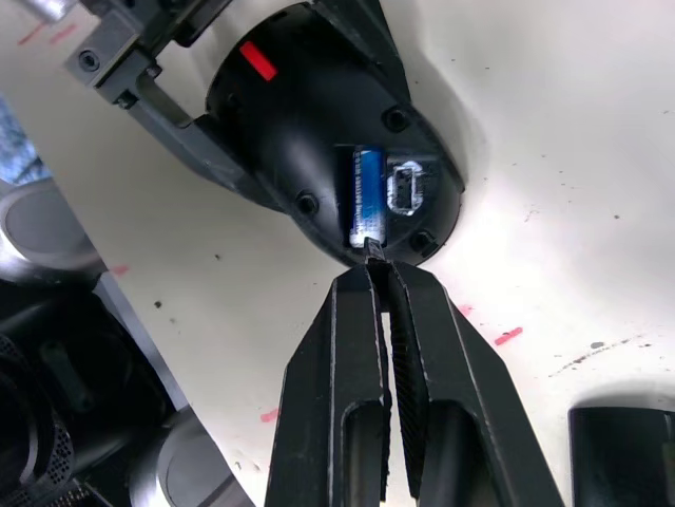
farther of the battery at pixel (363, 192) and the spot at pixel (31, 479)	The spot at pixel (31, 479)
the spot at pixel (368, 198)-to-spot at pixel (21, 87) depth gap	5.1 cm
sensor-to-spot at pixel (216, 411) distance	18.2 cm
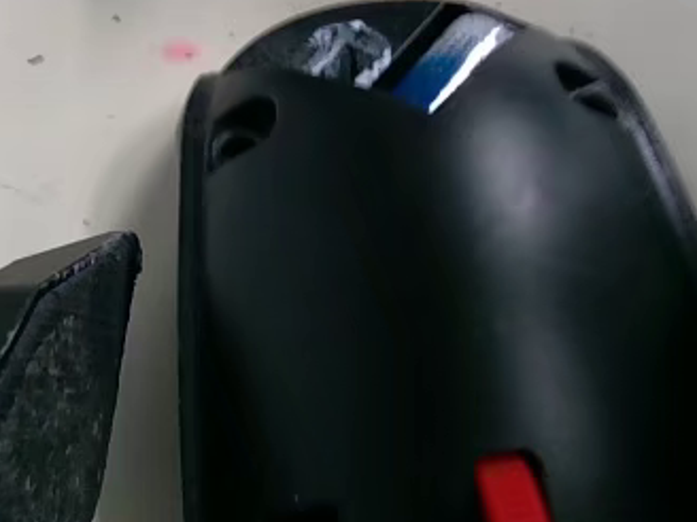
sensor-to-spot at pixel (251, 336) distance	8.4 cm
